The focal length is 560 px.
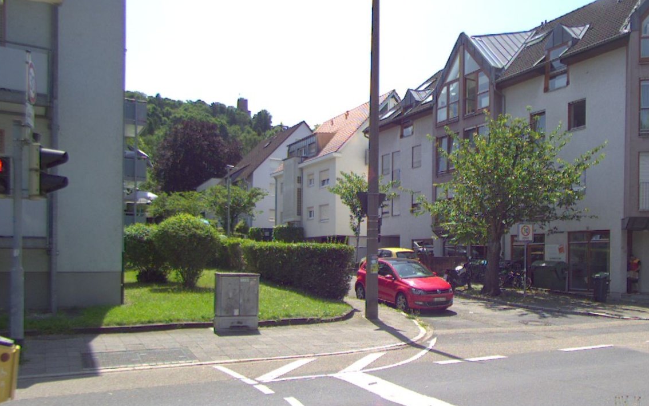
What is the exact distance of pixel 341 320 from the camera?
43.4 feet

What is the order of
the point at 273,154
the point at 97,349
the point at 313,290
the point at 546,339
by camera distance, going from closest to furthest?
the point at 97,349
the point at 546,339
the point at 313,290
the point at 273,154

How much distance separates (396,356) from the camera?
909 centimetres

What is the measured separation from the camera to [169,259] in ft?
57.4

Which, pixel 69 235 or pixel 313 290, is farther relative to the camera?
pixel 313 290

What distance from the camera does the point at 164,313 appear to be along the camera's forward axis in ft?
39.0

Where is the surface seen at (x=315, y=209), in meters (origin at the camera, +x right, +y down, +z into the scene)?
(-0.76, 0.54, 48.35)

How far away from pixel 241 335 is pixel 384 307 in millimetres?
5914

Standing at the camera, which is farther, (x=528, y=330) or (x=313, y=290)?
(x=313, y=290)

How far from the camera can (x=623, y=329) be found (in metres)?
13.0

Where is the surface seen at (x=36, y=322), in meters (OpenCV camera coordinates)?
(-5.30, 2.15, 10.85)

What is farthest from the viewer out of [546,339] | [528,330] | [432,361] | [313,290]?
[313,290]

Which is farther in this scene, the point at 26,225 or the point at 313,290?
the point at 313,290

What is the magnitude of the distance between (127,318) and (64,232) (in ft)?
9.53

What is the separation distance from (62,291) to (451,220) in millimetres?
18203

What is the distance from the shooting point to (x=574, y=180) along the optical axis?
860 inches

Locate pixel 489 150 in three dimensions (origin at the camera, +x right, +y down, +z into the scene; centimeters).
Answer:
(598, -185, 2023)

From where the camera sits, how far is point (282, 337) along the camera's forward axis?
427 inches

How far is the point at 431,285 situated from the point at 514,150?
8.14 metres

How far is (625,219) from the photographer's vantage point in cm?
2157

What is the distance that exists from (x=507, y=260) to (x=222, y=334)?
16533 mm

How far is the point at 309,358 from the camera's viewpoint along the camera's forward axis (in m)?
9.09

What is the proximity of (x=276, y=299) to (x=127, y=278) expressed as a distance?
7.17 meters
